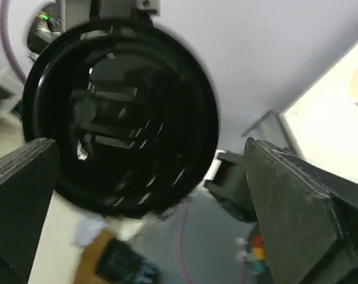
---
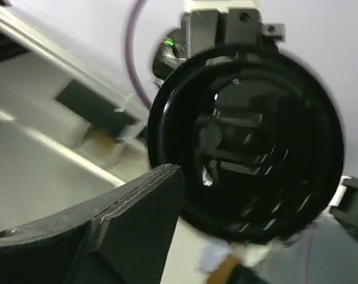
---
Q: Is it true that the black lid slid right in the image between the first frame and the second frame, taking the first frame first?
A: yes
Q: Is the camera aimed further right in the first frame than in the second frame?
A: yes
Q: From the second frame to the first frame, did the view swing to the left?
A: no
